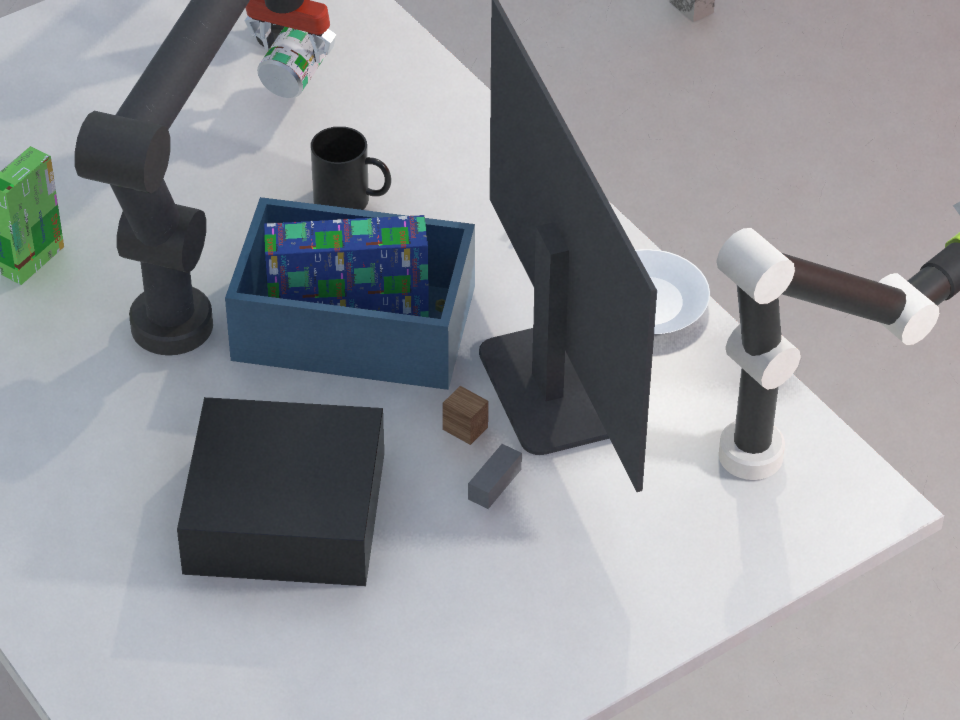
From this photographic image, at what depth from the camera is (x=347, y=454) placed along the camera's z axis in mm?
3364

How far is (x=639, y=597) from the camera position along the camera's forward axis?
130.67 inches

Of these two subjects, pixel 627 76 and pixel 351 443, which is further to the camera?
pixel 627 76

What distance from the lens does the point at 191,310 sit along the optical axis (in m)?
3.60

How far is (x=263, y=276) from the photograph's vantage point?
3684mm

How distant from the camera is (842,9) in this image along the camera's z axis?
17.927 ft

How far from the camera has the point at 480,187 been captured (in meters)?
3.85

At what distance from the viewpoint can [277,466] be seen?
3349mm

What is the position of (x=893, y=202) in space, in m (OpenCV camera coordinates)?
(0.786, -0.299, 5.058)

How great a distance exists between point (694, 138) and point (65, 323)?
186.4 centimetres

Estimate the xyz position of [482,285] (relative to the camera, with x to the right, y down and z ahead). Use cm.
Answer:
(0.3, -10.4, 370.4)

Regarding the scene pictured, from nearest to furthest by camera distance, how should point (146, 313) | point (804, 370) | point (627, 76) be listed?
point (146, 313), point (804, 370), point (627, 76)

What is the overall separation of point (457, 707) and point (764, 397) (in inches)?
22.07

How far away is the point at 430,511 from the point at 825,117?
6.794 feet

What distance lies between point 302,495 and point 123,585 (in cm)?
25.2

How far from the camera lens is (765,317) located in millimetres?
3248

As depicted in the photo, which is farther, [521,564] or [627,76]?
[627,76]
